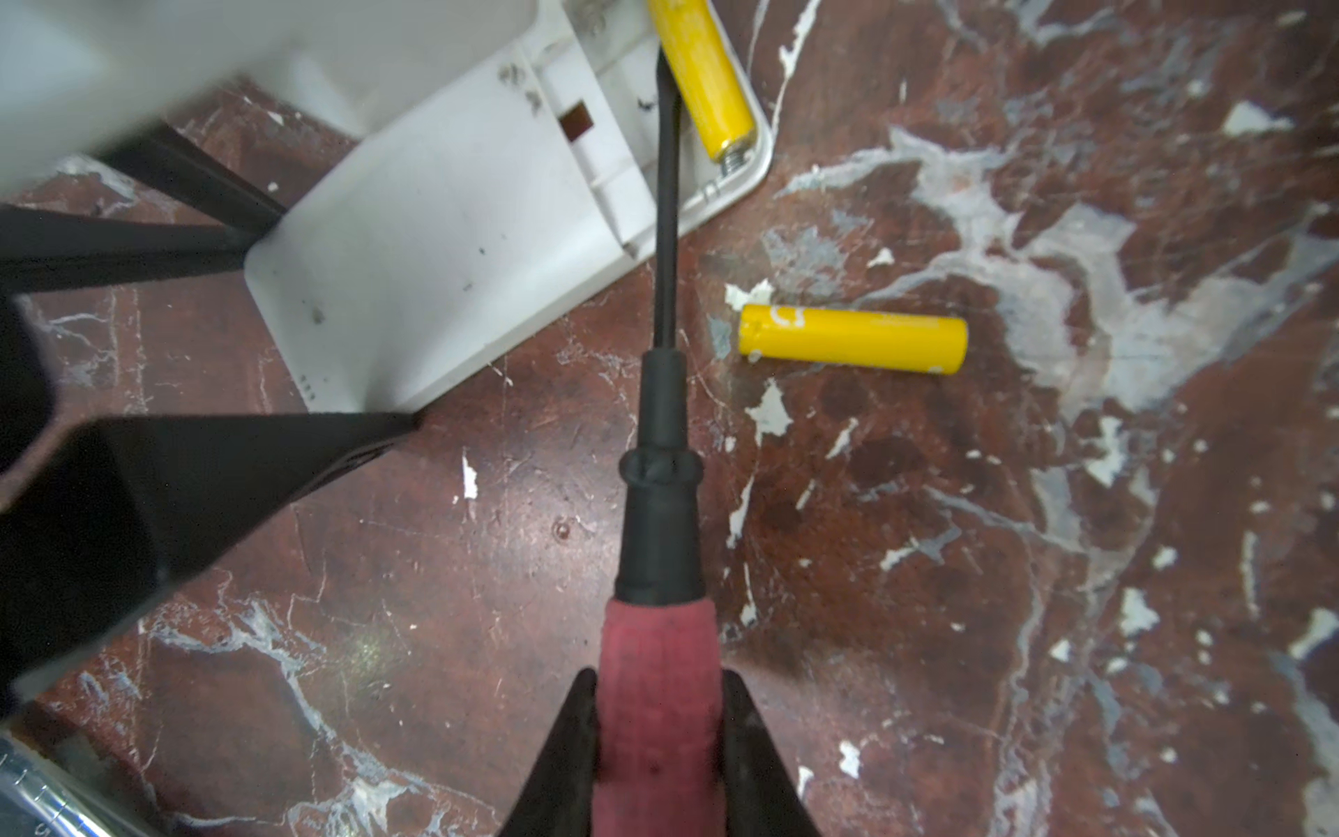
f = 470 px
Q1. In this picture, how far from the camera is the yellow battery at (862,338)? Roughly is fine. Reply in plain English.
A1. From the look of it, the yellow battery at (862,338) is 4 inches from the camera.

